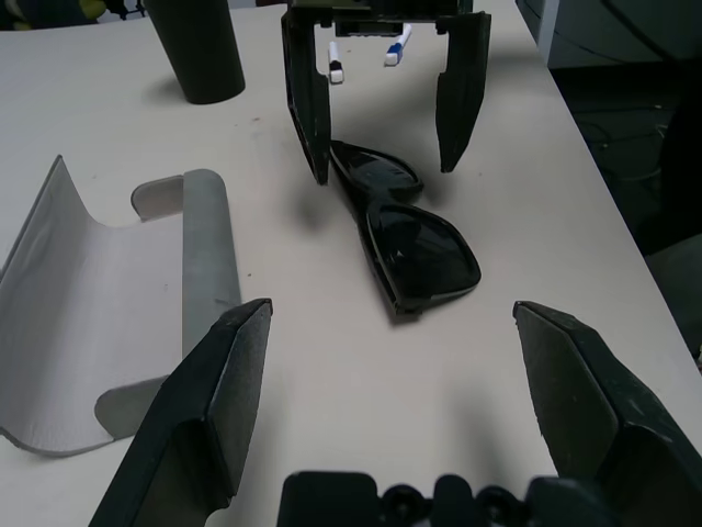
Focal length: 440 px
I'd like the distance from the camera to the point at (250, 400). 10.2 centimeters
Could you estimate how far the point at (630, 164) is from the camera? 145.0 centimeters
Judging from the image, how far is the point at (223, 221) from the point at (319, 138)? 7.0 centimeters
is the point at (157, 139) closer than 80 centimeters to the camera yes
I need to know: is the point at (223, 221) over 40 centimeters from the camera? no
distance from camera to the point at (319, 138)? 20.8 centimeters
